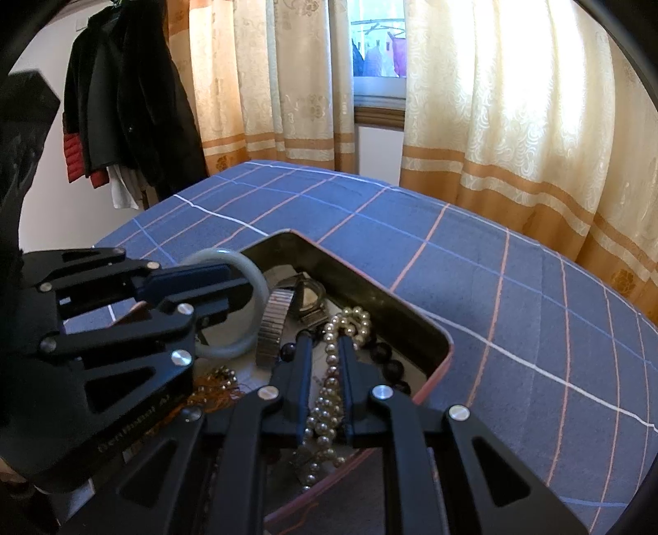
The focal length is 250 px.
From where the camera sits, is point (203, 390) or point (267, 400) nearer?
point (267, 400)

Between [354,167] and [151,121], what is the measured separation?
0.753m

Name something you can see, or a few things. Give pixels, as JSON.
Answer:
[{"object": "pearl strand", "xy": [329, 395]}, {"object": "metal-band watch", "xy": [274, 325]}]

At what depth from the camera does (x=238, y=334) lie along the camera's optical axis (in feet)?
0.571

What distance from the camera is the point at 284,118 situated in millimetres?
634

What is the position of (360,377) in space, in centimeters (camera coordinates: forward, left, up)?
(8.3, -1.4, -3.3)

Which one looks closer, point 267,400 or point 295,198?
point 267,400

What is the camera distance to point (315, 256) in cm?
18.1

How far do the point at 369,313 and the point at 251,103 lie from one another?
91.0 centimetres

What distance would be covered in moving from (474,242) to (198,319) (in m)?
0.272

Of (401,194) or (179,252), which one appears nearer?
(179,252)

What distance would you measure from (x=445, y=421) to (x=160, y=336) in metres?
0.100

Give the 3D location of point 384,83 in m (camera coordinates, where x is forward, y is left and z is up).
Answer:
(0.603, -0.204, 0.630)

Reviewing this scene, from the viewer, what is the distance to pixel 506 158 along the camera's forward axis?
0.415 meters

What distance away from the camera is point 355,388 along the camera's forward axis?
7.6 cm

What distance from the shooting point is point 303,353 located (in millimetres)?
98

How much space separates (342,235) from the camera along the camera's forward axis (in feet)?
0.848

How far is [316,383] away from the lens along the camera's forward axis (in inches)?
5.73
